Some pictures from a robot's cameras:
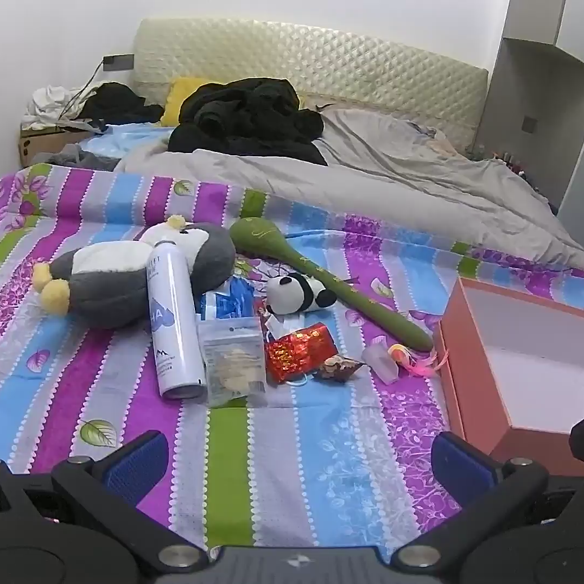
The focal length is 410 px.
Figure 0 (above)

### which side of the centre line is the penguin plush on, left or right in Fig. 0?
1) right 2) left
2) left

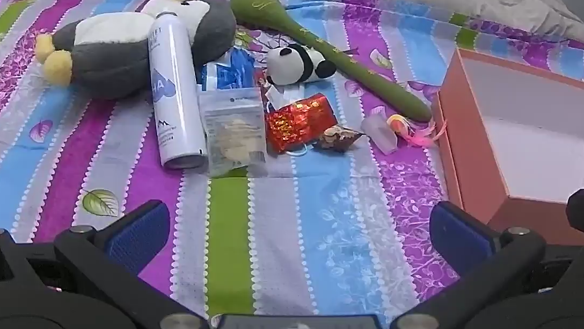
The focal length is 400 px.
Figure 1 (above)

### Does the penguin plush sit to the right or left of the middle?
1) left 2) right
1) left

